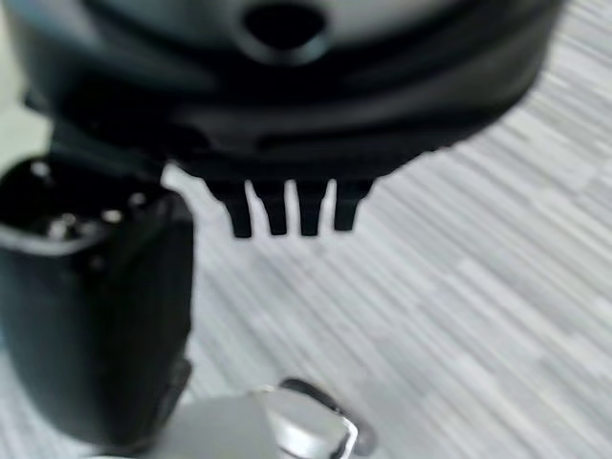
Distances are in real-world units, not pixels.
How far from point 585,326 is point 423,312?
0.307m

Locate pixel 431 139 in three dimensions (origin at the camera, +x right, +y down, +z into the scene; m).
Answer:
(0.031, -0.025, 0.071)

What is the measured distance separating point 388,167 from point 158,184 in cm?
6.4

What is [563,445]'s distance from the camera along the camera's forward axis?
1.588 feet

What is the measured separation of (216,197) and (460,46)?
88 millimetres

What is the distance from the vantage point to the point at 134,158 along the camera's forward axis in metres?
0.071

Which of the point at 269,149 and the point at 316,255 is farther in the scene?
the point at 316,255

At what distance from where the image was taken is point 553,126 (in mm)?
777

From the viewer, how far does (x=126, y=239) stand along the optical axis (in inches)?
2.72

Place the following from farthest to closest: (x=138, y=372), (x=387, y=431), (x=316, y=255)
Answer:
(x=316, y=255) > (x=387, y=431) > (x=138, y=372)

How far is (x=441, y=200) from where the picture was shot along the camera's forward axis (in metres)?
0.705

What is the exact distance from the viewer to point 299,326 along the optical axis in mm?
606

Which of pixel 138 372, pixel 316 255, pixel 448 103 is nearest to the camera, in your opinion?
pixel 448 103

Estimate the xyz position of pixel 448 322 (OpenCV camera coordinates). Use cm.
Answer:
(29.3, 16.9, 58.7)

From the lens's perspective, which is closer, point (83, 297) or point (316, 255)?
point (83, 297)

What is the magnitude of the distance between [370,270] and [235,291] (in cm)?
30.6

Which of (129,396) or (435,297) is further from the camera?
(435,297)

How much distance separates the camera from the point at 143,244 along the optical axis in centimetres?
7.3

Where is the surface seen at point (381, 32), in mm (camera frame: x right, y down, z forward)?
(13, -36, 50)

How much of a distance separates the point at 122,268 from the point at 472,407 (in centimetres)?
64.7

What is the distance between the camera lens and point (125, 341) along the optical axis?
79mm

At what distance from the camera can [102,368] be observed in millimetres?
78

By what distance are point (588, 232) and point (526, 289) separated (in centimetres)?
21.5
